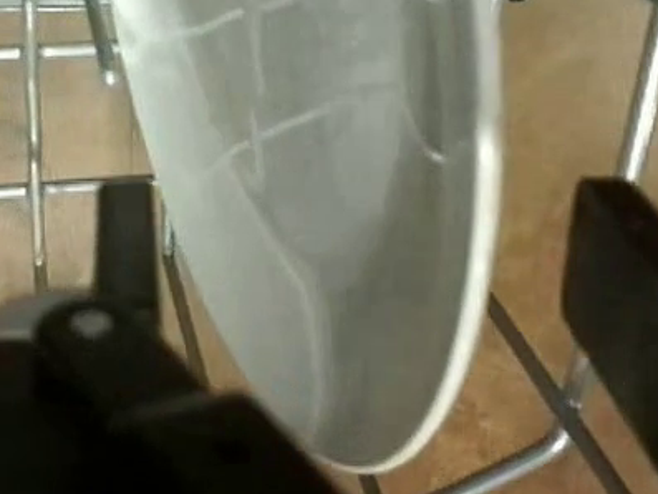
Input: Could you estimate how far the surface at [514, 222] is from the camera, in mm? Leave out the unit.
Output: 1123
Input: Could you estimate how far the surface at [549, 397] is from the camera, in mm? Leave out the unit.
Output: 295
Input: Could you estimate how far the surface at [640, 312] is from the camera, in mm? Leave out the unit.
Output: 149
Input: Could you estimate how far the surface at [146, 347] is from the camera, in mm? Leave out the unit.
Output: 120
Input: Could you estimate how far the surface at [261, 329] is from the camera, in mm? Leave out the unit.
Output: 276
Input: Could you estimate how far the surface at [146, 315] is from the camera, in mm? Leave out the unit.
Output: 128
